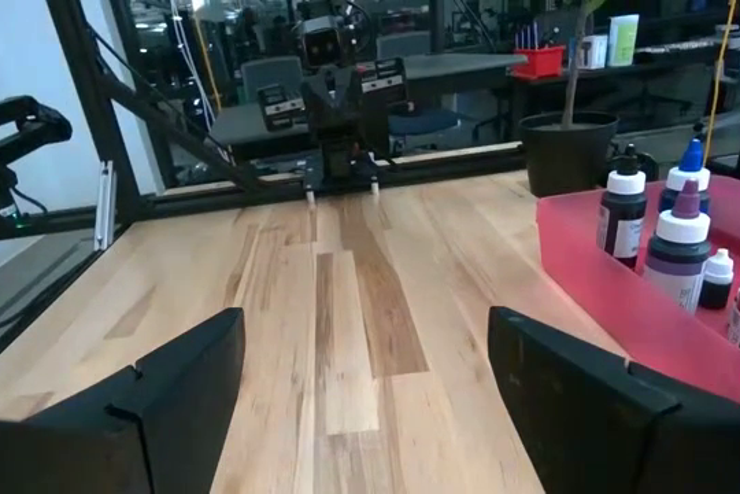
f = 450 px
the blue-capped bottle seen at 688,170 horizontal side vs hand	right
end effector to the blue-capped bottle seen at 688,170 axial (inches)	10.6
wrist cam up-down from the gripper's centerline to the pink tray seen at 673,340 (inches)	3.6 down
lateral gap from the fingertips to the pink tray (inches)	7.8 right
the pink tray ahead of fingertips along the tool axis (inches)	5.4
